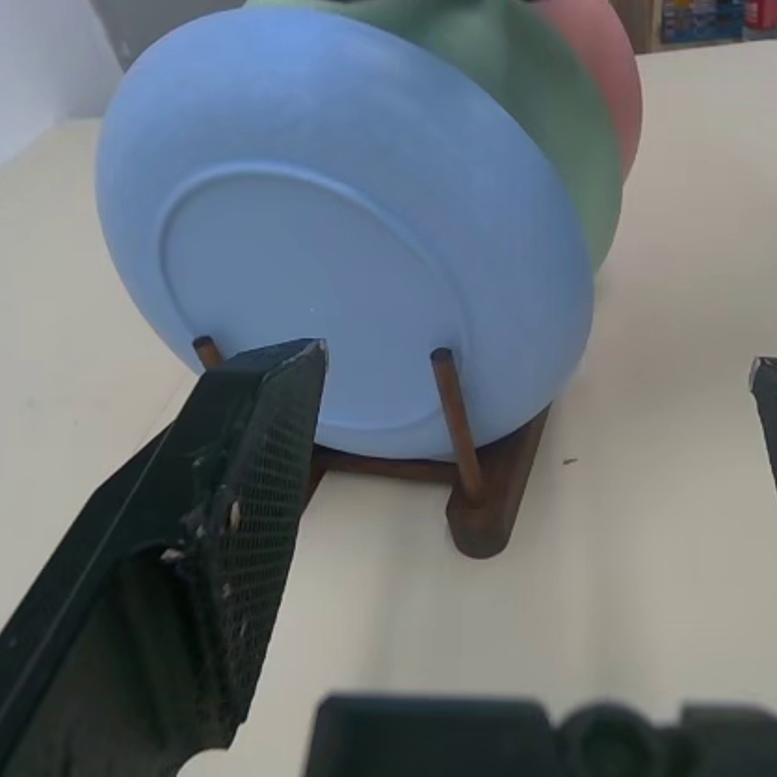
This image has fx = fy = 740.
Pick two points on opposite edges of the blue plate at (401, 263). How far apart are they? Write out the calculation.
True size ≈ 16.0 cm
Endpoints: (117, 95), (573, 365)
Size in pixels = √((573 − 117)² + (365 − 95)²) = 530 px
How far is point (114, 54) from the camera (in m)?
0.830
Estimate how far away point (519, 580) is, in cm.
27.9
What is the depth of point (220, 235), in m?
0.219
